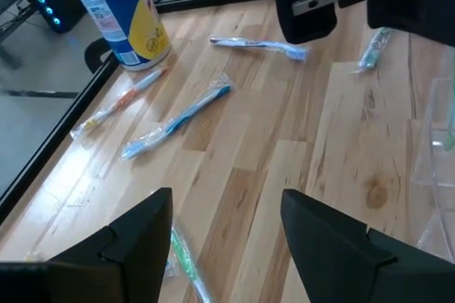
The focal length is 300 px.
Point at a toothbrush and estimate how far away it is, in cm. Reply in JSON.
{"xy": [151, 139], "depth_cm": 43.1}
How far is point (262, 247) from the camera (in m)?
0.291
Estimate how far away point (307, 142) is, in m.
0.348
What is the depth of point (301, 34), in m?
0.235
